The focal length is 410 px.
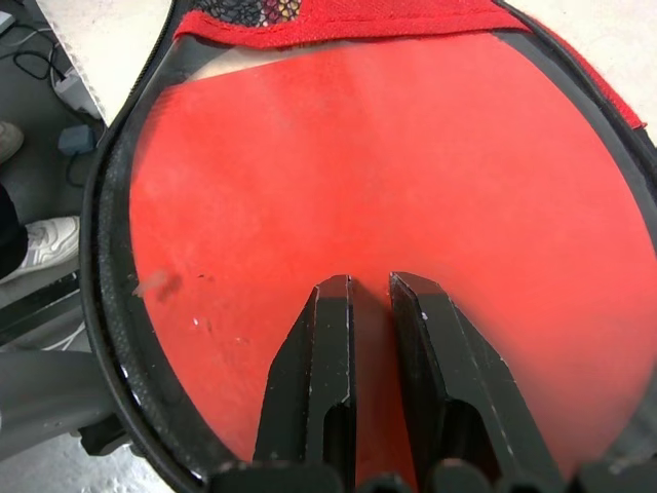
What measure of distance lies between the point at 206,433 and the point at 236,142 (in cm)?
7.9

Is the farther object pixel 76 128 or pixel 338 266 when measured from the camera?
pixel 76 128

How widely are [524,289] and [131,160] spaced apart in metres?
0.115

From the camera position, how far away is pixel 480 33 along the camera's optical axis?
14.4 cm

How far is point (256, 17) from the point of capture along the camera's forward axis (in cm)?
14.5

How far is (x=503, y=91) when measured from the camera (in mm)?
137

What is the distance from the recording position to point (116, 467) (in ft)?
2.245

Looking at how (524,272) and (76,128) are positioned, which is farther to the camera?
(76,128)

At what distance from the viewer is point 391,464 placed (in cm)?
8.4

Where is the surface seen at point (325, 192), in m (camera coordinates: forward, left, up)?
(0.116, 0.000, 0.015)

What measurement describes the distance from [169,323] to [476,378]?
73 mm

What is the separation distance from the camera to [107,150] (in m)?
0.116

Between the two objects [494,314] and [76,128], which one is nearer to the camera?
[494,314]

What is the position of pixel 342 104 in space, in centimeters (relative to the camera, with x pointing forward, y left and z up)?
(12.6, -0.5, 4.4)

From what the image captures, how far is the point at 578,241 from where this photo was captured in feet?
0.379

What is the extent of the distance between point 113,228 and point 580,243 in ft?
0.425

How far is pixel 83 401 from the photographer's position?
39.5cm

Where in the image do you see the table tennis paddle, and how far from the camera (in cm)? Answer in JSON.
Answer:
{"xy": [390, 205], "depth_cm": 11.5}
